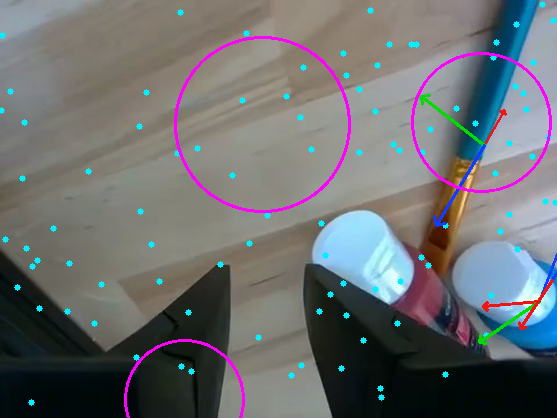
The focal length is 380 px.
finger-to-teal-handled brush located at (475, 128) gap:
7.7 cm
